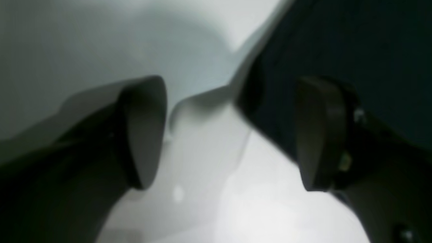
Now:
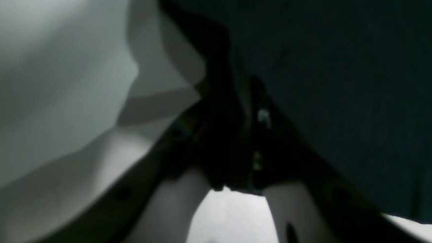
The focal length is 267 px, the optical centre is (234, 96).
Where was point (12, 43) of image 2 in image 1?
[182, 110]
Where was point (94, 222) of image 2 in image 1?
on the gripper
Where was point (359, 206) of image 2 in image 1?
on the gripper
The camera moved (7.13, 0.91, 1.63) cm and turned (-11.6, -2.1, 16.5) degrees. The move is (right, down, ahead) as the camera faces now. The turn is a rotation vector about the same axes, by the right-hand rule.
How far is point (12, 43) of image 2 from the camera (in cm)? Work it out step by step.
Same point in image 1: (182, 110)
Lens distortion: small
Corrected for the turn = (182, 110) rotated by (11.6, 2.1, -16.5) degrees = (190, 69)
Shift in x = 190 - 12 = 178 px
Pixels from centre = 190 - 234 = -44 px
Depth = (focal length * move right - pixels from centre * move ahead) / shift = (267 * 7.13 - (-44) * 1.63) / 178 = (1903.71 - (-71.72)) / 178 = 1975.43 / 178 = 11.1 cm
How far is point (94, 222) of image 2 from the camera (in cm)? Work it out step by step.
Same point in image 1: it moves with the camera, so can't triangulate
Depth by eye: about 5.5 cm
